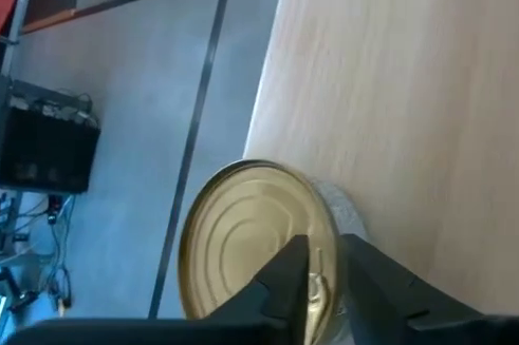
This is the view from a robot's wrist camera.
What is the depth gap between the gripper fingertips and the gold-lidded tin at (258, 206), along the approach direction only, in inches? ~1.1 inches
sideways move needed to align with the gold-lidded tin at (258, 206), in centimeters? left by 2.5 centimeters
